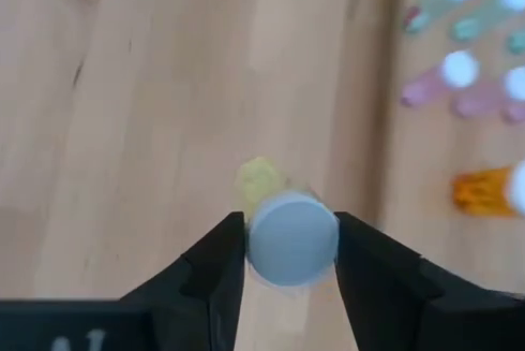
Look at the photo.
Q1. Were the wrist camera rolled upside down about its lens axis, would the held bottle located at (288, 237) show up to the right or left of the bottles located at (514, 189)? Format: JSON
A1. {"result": "right"}

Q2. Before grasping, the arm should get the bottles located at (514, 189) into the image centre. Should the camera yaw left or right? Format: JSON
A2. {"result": "right"}

